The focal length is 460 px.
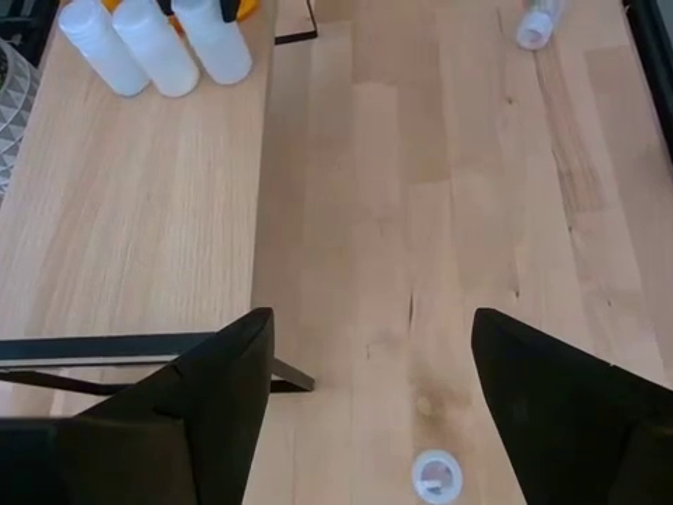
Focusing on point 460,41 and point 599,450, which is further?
point 460,41

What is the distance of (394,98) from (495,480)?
1.188 ft

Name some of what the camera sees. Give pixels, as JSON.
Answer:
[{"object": "small clear bottle", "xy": [438, 474]}]

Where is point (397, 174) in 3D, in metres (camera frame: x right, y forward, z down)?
(0.059, 0.440, -0.075)

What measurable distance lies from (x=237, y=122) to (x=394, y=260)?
0.593 feet

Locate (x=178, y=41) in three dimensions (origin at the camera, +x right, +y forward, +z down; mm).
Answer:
(-106, 303, -142)

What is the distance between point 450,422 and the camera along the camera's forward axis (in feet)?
1.131

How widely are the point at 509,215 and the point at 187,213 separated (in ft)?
0.900

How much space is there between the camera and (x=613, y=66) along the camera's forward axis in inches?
17.62

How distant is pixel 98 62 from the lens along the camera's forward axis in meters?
0.309

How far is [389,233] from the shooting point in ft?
1.366

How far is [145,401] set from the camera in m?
0.063

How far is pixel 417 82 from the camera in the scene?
479mm

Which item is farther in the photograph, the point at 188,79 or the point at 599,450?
the point at 188,79

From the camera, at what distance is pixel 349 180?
0.447 m

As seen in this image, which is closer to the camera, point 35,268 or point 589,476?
point 589,476

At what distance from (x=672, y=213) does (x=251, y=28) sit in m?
0.374

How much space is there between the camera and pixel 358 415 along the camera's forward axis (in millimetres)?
359
